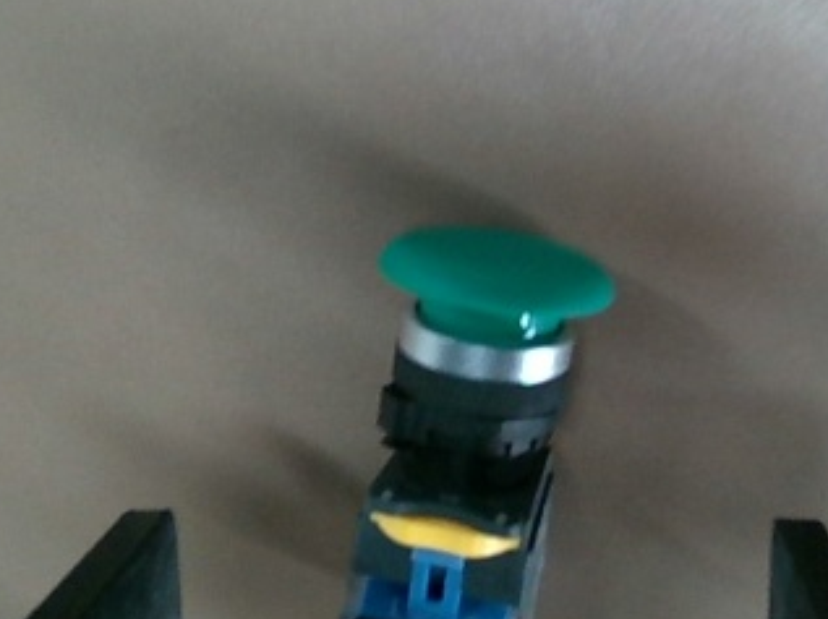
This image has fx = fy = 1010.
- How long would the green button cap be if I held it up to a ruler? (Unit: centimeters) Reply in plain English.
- It comes to about 3.7 centimeters.
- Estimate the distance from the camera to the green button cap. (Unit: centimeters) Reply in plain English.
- It's roughly 16.0 centimeters from the lens.
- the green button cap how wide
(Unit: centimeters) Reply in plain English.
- I'd estimate 2.0 centimeters.
